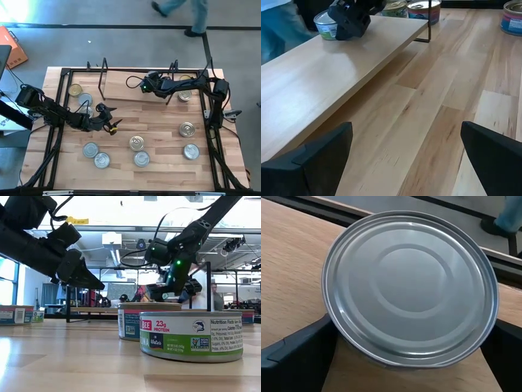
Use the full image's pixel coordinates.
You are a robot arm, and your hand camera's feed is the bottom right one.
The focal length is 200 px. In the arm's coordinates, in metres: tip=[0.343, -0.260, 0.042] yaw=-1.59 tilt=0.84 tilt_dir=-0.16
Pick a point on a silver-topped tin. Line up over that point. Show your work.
Silver-topped tin: pixel (409, 288)
Spot straight below the gripper: (408, 321)
Error right in the picture ≈ -0.004 m
Error up in the picture ≈ 0.009 m
Picture right, in the arm's axes = (cos(yaw), sin(yaw)) = (cos(-1.59), sin(-1.59)) = (-0.019, -1.000)
Picture up, in the arm's axes = (-sin(yaw), cos(yaw)) = (1.000, -0.019)
Move = error right × picture right + error up × picture up = -0.004 × (-0.019, -1.000) + 0.009 × (1.000, -0.019) = (0.009, 0.004) m
Target = tip + move = (0.343, -0.260) + (0.009, 0.004) = (0.352, -0.256) m
Distance to move = √(0.009² + 0.004²) = 0.010 m
Lined up before the move (within 0.02 m)? 0.010 < 0.02, so yes
